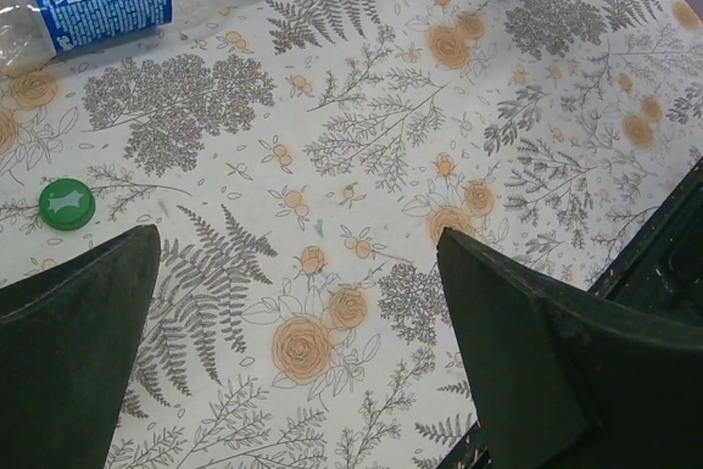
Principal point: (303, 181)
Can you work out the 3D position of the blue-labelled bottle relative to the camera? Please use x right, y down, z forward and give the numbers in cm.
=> [-17.2, -9.5, 26.8]
